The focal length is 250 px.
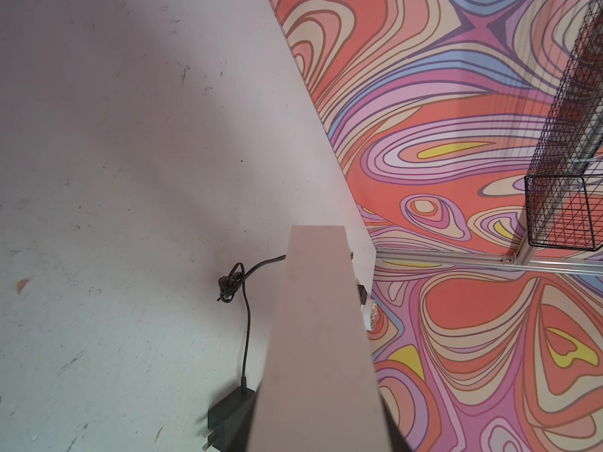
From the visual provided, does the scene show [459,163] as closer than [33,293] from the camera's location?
No

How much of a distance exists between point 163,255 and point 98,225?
2.18 inches

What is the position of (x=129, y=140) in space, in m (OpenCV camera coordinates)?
(-0.139, -0.065, 0.213)

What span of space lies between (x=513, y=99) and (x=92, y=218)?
1.987 ft

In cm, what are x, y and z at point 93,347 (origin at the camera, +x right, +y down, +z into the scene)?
(-15.2, 8.3, 19.6)

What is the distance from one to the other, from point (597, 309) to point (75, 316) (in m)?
1.079

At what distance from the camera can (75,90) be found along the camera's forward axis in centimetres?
18.3

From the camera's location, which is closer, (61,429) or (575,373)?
(61,429)

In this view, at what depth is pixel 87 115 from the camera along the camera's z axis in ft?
0.621

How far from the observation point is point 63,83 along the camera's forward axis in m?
0.177

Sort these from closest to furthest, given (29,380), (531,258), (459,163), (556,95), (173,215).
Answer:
(29,380)
(173,215)
(556,95)
(459,163)
(531,258)

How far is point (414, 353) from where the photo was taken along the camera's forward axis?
0.784 metres

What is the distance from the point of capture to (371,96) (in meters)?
0.487

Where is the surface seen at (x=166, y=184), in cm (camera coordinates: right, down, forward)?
(-12.3, -3.6, 23.9)

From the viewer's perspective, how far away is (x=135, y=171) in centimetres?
21.7

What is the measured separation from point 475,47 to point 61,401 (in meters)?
0.602

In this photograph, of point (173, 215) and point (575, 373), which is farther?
point (575, 373)

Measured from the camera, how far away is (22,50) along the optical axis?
0.162 metres

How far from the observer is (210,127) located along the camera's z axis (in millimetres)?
281

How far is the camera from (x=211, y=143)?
11.09 inches

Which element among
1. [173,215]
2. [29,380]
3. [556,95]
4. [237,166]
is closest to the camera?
[29,380]

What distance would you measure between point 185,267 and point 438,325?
2.672 ft

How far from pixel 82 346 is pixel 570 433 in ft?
3.125
